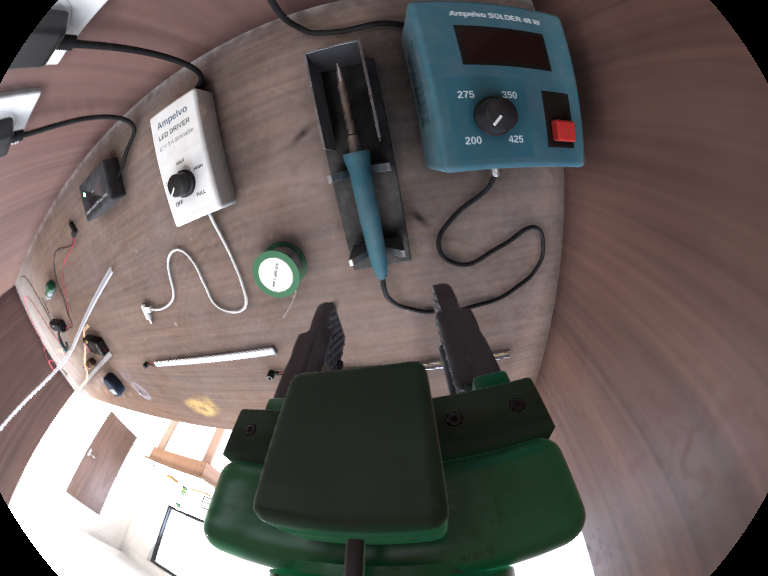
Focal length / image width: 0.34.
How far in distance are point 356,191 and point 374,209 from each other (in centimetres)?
2.0

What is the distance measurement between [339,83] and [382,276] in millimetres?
167

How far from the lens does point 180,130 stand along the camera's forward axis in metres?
0.165

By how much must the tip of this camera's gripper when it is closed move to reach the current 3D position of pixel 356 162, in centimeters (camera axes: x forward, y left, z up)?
(2.2, 2.2, 10.9)

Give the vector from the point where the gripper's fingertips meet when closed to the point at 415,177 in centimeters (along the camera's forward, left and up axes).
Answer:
(7.2, -2.8, 11.9)

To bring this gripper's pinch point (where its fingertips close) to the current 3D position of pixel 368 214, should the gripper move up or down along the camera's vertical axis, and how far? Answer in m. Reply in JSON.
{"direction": "up", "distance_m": 0.073}

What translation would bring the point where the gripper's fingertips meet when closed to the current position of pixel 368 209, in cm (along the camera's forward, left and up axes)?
(4.3, 1.4, 7.7)

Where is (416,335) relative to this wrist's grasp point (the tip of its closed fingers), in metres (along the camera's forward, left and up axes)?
(0.159, -0.038, -0.043)

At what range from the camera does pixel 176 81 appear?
0.160m

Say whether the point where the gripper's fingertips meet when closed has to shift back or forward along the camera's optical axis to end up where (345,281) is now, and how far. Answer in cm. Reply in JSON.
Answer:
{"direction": "forward", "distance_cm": 12.4}

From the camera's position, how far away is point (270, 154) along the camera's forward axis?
0.706ft

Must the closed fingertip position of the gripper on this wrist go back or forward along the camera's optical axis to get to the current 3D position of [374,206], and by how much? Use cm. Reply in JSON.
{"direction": "forward", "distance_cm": 4.4}

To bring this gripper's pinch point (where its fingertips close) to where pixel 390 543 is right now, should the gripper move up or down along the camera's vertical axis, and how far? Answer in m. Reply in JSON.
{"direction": "down", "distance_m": 0.033}

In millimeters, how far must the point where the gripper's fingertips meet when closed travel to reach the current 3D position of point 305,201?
151

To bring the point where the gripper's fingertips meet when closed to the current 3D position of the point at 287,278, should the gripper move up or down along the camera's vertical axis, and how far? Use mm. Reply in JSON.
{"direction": "up", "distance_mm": 24}

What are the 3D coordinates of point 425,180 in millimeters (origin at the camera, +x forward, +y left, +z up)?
(231, -39, 101)

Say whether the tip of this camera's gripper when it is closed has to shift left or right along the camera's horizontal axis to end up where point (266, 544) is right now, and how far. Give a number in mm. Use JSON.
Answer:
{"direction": "left", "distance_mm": 28}

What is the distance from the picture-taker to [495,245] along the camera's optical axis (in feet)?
0.858

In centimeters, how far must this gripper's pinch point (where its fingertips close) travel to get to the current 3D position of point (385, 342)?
17.2
